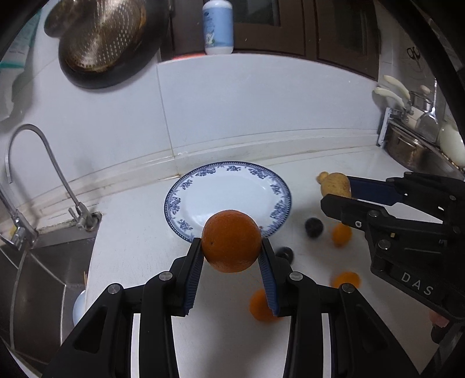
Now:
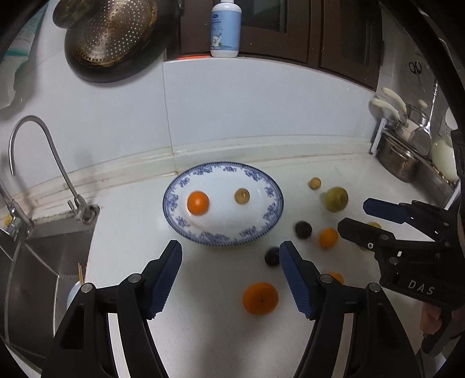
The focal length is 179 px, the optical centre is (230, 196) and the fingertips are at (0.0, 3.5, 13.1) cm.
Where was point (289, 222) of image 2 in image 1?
[299, 219]
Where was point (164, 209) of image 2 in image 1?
[166, 212]
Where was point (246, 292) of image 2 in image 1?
[252, 297]
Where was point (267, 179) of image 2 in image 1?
[273, 176]
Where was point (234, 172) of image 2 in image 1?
[238, 171]
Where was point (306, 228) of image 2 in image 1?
[317, 225]
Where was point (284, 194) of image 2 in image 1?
[291, 190]
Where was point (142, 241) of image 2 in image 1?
[144, 246]
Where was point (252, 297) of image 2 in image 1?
[258, 303]
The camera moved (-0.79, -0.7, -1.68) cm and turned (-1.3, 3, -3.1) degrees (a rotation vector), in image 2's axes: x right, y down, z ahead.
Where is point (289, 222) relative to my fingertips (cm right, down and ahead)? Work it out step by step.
Match in image 1: (299, 219)
Lens distortion: small
With the camera's turn undone = (299, 219) rotated by (1.3, -3, 3.1) degrees = (287, 218)
Disparity in y = 218 - 222 = -4 px, too small to triangulate
Depth ~ 29.2 cm
Right of the camera ~ 10.2 cm
Down from the camera ~ 4.3 cm
Offset = (right, down, depth) - fingertips = (10.2, 4.3, 29.2) - (0.0, 3.5, 13.1) = (10.2, 0.8, 16.1) cm
Between the fingers? no
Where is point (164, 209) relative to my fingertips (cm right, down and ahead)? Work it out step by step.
Match in image 1: (166, 212)
Lens distortion: small
With the camera's turn undone = (166, 212) rotated by (1.3, -3, 3.1) degrees = (155, 204)
Disparity in x = 155 - 164 = -9 px, too small to triangulate
Depth ~ 29.0 cm
Right of the camera ~ -11.3 cm
Down from the camera ~ 2.1 cm
Offset = (right, down, depth) - fingertips = (-11.3, 2.1, 29.0) - (0.0, 3.5, 13.1) = (-11.3, -1.4, 15.9) cm
Between the fingers? no
